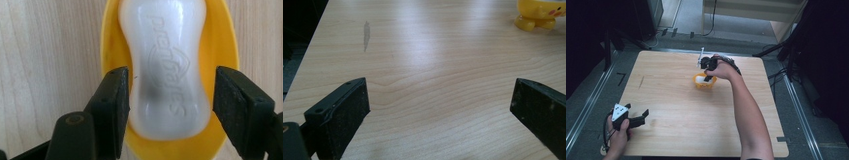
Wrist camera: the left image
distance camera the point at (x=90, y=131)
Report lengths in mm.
roughly 64 mm

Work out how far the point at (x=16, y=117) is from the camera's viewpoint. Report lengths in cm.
roughly 18.0 cm

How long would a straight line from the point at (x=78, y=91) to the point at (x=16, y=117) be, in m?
roughly 0.056 m

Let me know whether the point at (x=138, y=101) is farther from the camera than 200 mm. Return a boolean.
false

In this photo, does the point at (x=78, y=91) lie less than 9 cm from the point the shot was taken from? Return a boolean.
false

